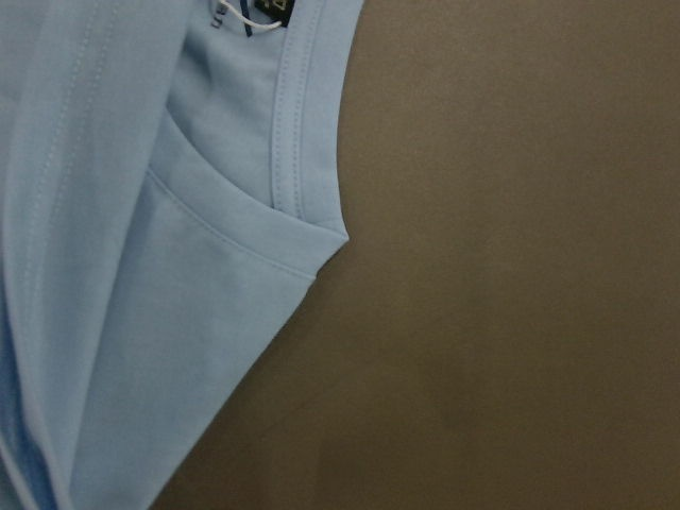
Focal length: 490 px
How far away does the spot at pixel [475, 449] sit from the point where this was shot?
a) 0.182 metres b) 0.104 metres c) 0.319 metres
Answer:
a
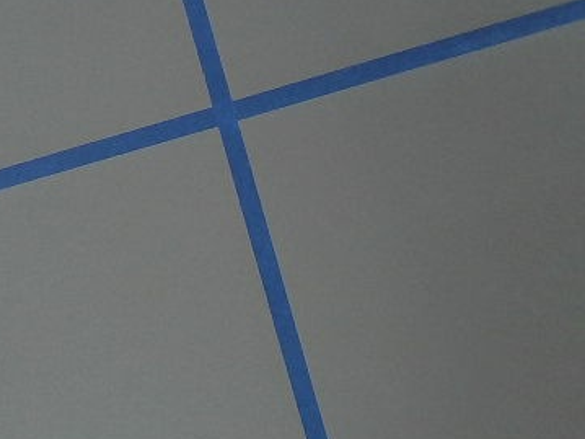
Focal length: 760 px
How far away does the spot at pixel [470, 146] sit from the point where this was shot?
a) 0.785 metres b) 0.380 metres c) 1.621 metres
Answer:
b
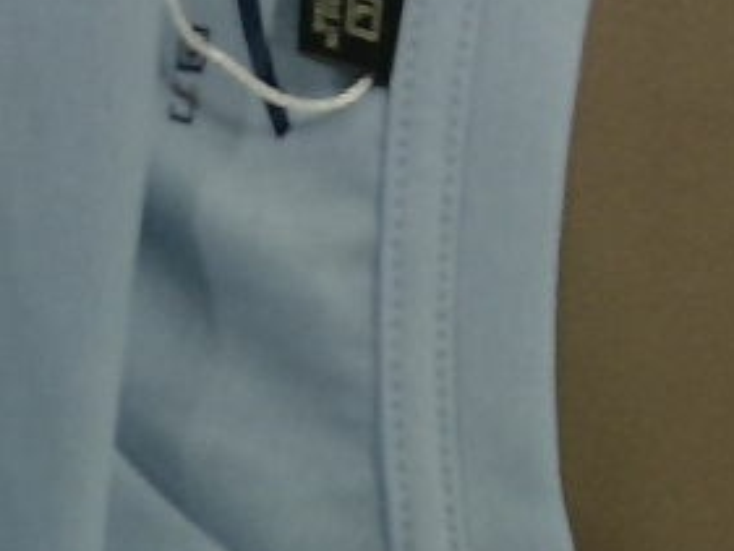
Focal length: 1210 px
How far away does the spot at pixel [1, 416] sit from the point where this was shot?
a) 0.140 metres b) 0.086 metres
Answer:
a
